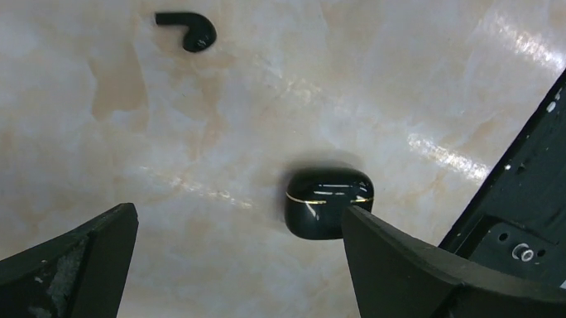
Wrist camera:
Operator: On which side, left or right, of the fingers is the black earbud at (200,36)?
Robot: left
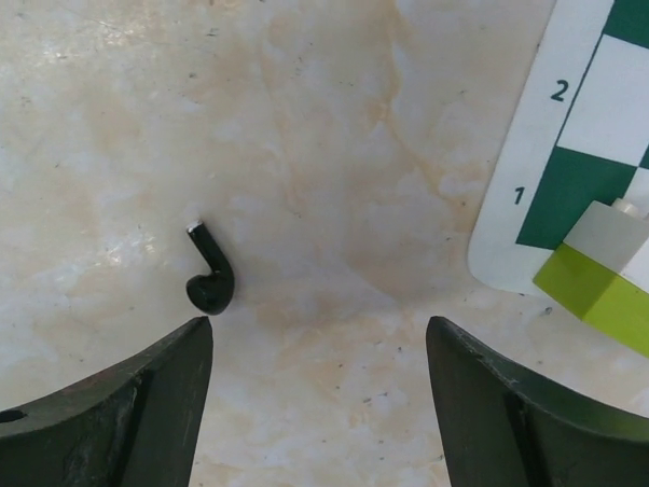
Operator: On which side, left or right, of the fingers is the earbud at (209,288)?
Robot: left
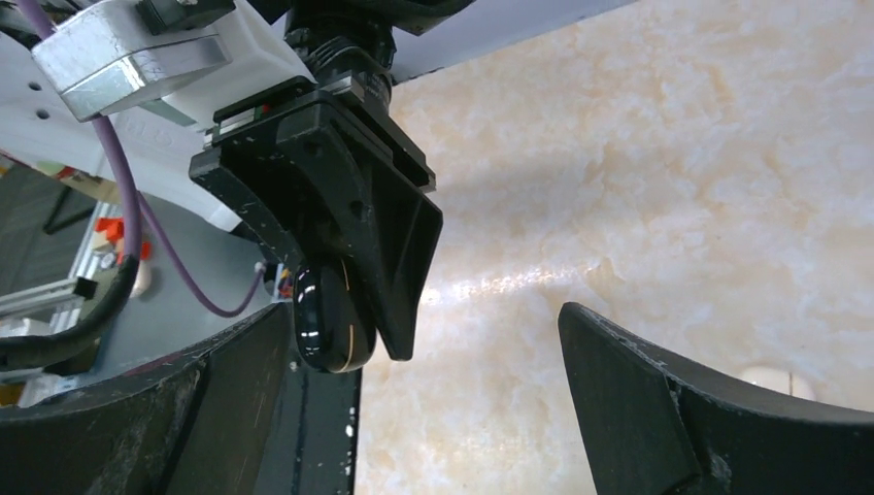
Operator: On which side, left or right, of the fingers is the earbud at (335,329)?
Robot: left
